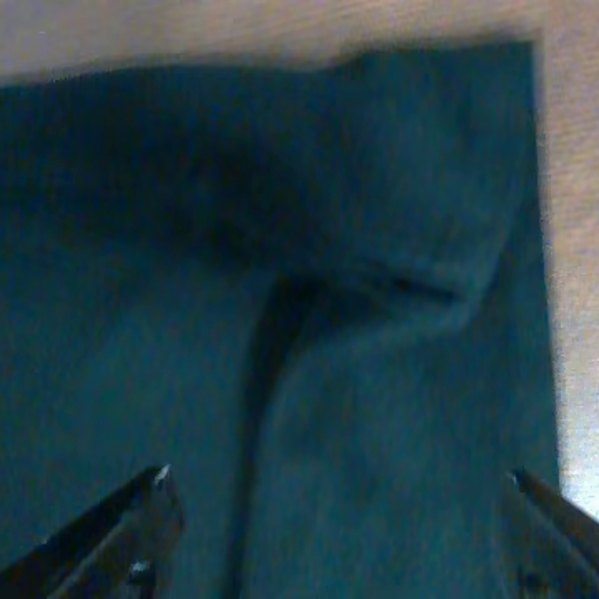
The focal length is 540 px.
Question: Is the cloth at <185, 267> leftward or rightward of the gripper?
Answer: left

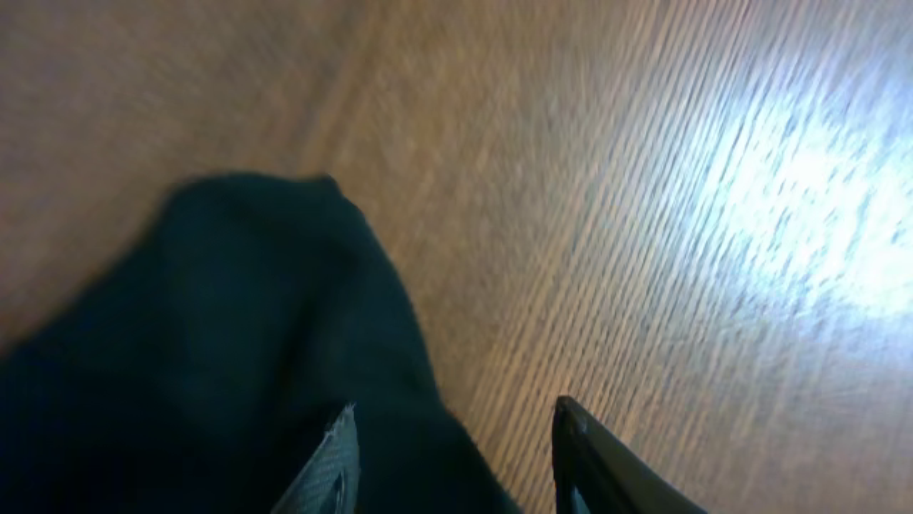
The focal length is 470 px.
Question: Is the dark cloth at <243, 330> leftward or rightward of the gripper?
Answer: left

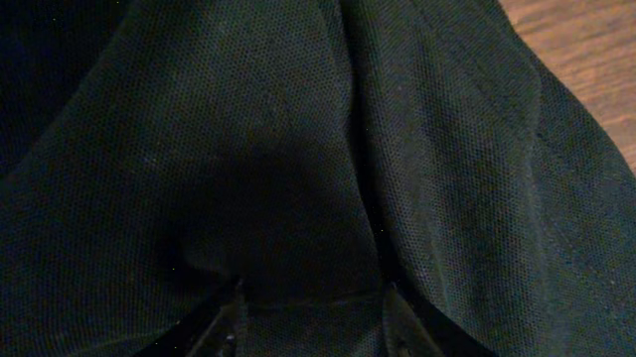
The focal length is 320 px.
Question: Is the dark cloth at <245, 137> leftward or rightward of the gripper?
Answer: left

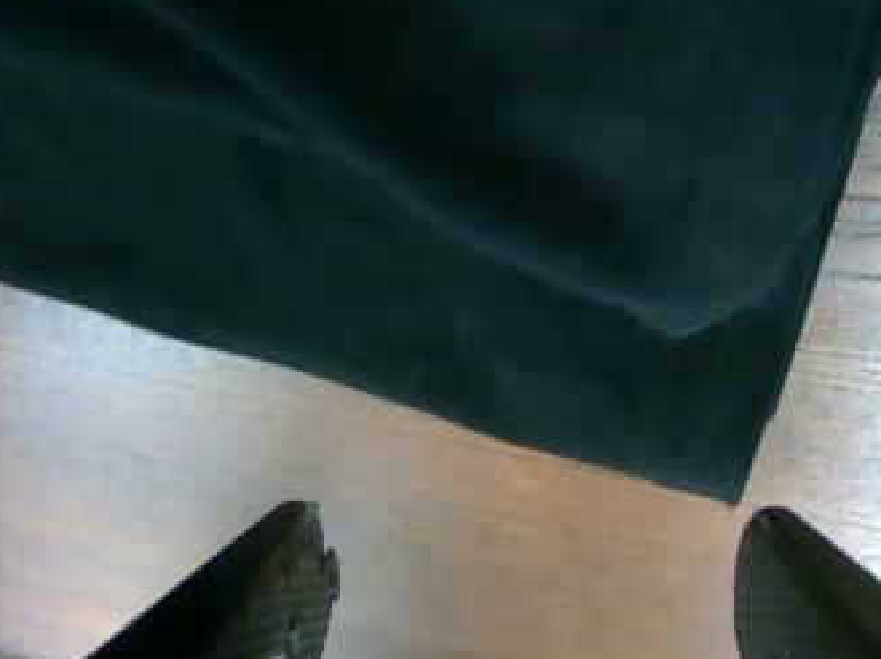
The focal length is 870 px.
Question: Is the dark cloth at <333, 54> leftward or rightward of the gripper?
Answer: left

